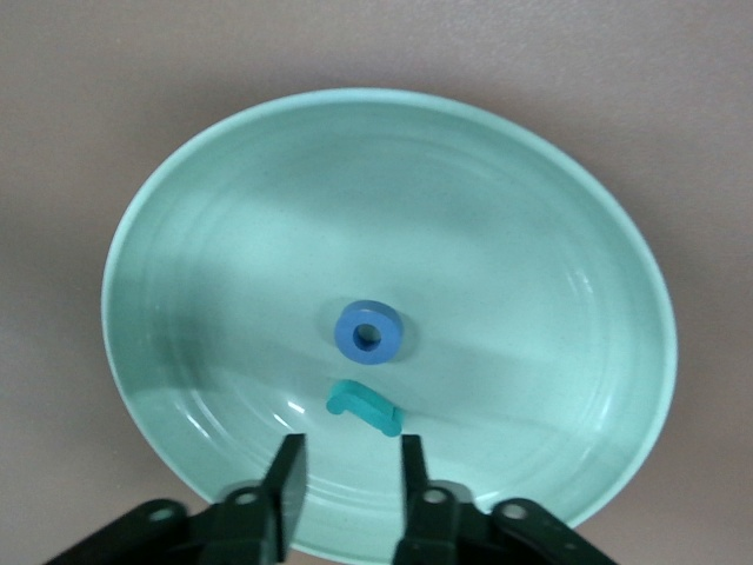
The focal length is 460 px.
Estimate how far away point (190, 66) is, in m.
0.145
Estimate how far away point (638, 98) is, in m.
0.134
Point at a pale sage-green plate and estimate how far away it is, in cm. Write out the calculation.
Location: (565, 236)
Edges: (113, 377), (657, 264)
Apparent size = sqrt((657 - 113)^2 + (377 - 264)^2) = 556 px
Real size: about 18.7 cm
Distance from the camera = focal length * real size / apparent size = 460 * 18.7 / 556 = 15.5 cm
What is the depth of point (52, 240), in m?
0.180
